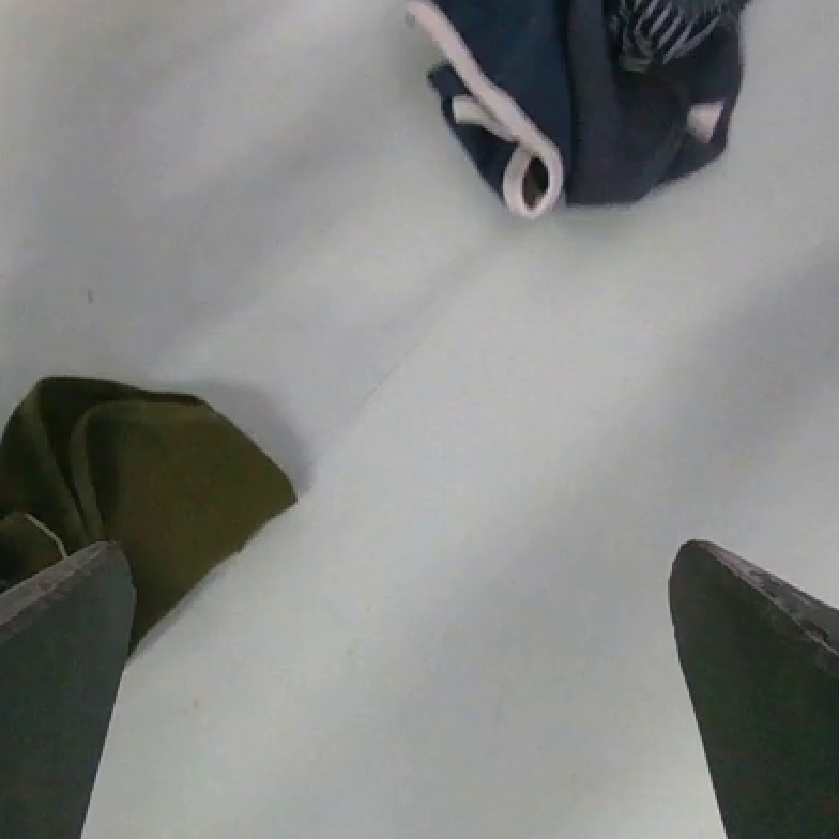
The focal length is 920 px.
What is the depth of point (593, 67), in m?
0.40
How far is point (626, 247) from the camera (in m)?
0.42
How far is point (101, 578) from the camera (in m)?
0.13
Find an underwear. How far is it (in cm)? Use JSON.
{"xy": [129, 484], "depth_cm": 36.1}
